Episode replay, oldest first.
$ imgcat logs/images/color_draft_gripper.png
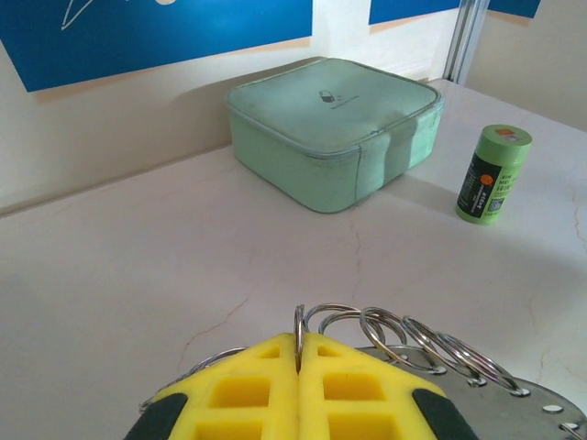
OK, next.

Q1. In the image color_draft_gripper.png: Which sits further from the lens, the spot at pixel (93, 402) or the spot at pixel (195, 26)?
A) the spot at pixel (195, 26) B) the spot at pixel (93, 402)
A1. A) the spot at pixel (195, 26)

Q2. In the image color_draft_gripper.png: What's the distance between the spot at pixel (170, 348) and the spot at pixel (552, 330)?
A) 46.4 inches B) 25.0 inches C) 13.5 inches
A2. C) 13.5 inches

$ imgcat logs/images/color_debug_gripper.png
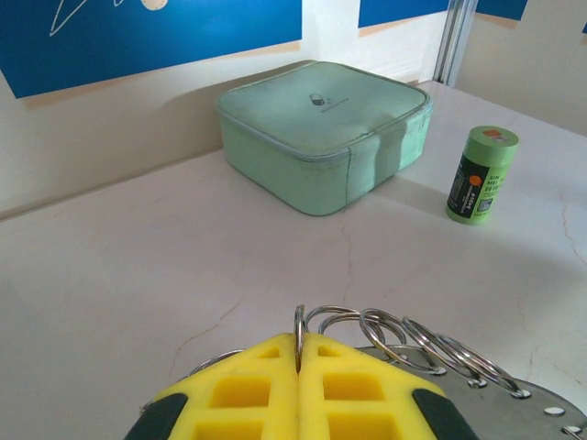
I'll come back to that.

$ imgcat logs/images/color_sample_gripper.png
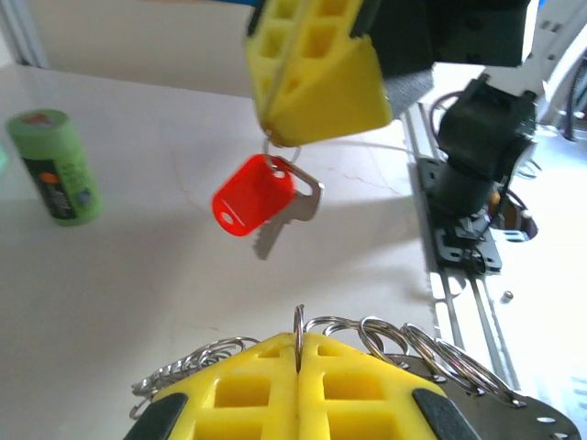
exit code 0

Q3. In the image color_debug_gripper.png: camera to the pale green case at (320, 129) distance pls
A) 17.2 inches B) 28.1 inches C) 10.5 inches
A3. A) 17.2 inches

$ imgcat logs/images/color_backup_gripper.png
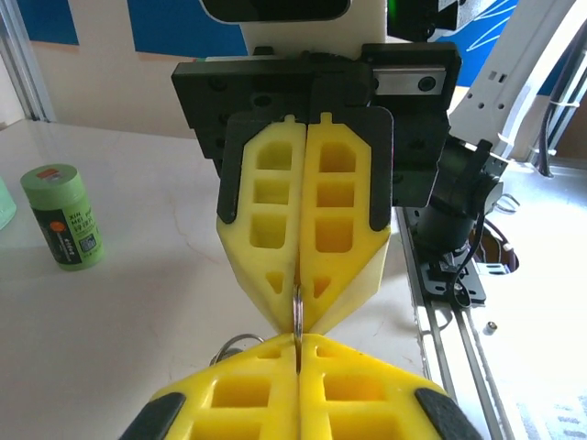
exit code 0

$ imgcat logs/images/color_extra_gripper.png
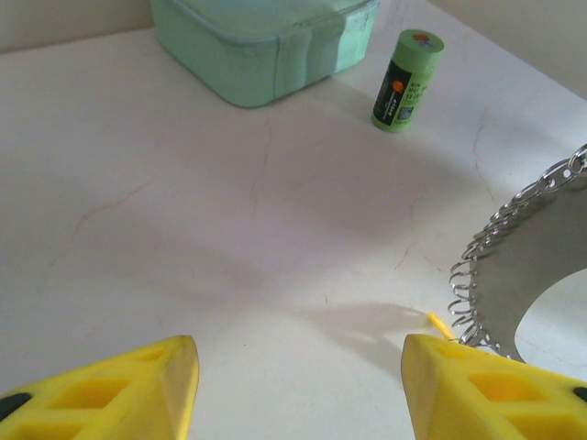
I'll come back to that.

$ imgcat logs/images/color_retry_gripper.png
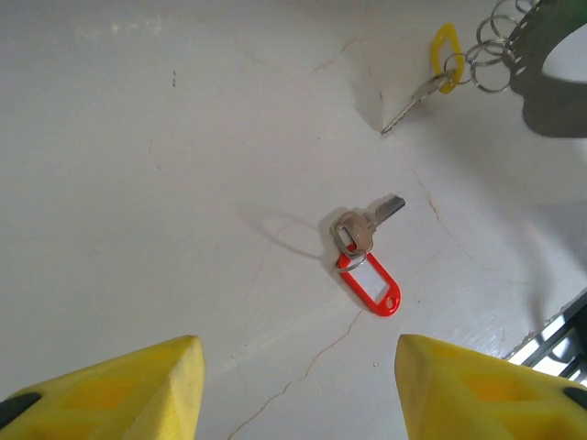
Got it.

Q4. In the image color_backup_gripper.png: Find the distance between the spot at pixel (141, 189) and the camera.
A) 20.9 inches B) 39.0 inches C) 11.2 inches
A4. A) 20.9 inches

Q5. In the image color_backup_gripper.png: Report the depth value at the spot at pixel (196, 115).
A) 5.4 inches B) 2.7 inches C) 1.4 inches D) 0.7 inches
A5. A) 5.4 inches

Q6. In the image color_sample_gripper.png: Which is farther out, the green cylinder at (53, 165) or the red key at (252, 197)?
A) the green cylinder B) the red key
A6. A) the green cylinder

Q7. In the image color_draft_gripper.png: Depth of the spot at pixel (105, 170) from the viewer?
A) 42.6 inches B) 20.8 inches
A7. B) 20.8 inches

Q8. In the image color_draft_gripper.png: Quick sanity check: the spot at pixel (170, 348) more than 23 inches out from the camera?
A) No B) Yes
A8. A) No

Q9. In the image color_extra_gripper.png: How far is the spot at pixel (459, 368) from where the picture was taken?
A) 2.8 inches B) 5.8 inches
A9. A) 2.8 inches

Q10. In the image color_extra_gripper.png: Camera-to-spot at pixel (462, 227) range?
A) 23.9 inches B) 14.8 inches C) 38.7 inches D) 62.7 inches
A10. B) 14.8 inches

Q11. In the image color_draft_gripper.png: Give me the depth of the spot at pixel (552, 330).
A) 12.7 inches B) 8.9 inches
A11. A) 12.7 inches

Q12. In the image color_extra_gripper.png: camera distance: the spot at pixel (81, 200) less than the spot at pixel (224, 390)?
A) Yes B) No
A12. B) No

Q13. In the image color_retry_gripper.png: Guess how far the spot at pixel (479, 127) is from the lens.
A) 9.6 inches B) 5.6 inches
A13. A) 9.6 inches

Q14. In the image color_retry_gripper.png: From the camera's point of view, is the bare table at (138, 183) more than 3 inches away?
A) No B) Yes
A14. B) Yes

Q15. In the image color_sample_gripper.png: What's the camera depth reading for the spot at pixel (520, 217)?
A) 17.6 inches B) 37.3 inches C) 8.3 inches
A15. A) 17.6 inches

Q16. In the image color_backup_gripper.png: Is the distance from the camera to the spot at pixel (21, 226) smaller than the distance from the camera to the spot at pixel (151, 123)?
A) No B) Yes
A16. B) Yes

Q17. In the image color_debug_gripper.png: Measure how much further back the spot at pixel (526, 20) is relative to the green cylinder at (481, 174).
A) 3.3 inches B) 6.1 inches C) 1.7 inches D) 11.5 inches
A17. D) 11.5 inches

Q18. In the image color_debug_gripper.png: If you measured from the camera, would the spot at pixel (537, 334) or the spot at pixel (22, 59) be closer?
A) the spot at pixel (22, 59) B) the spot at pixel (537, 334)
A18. B) the spot at pixel (537, 334)

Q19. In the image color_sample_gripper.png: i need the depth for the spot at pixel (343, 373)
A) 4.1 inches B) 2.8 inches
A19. B) 2.8 inches

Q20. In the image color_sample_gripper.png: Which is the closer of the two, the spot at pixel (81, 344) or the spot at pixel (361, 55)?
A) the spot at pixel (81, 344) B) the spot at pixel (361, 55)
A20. B) the spot at pixel (361, 55)

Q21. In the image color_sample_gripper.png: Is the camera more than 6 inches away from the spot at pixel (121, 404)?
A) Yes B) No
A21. A) Yes

